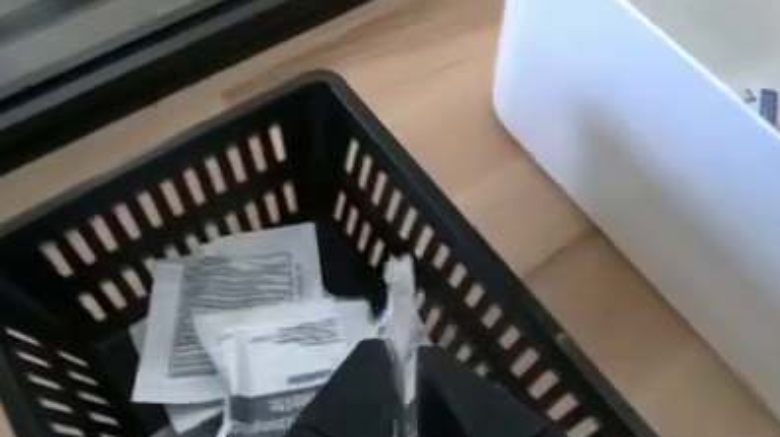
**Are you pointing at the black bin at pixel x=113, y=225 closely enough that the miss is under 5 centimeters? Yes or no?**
No.

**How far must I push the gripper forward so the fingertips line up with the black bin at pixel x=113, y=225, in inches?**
2.6

